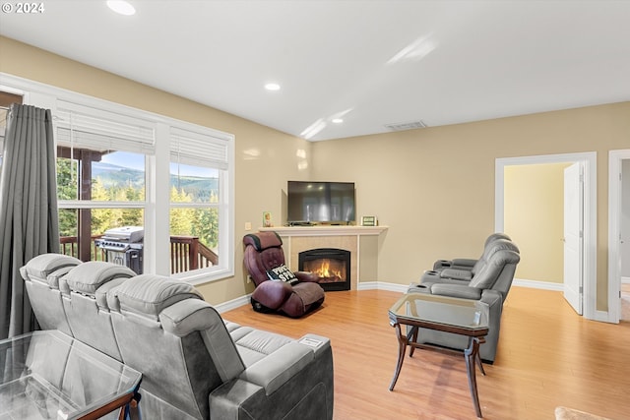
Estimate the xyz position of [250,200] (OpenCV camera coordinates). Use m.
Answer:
(-1.02, -0.16, 4.80)

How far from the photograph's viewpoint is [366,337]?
3.37 meters

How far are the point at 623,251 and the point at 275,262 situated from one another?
6942 millimetres

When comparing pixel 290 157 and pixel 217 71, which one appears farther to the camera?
pixel 290 157

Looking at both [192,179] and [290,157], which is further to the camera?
[290,157]

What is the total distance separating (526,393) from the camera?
2.35 metres

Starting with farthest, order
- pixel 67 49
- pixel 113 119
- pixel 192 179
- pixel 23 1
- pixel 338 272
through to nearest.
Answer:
1. pixel 338 272
2. pixel 192 179
3. pixel 113 119
4. pixel 67 49
5. pixel 23 1

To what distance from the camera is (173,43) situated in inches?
98.7

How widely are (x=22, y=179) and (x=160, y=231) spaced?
4.72ft

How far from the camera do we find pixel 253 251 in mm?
4465

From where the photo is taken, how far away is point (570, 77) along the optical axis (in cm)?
313

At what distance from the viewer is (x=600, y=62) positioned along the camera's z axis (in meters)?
2.81

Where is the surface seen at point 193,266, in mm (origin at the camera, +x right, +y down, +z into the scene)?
(-1630, 752, 4082)

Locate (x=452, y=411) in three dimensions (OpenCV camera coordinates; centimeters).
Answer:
(97, 142, 214)

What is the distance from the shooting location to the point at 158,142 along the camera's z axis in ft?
11.6

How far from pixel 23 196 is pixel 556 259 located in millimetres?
7402

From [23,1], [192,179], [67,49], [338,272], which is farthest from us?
[338,272]

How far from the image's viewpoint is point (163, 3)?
202cm

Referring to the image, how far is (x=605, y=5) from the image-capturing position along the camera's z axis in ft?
6.62

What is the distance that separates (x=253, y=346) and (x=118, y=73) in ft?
9.76

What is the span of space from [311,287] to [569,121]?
13.8 ft

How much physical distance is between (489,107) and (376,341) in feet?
11.1

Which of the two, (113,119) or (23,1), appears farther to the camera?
(113,119)
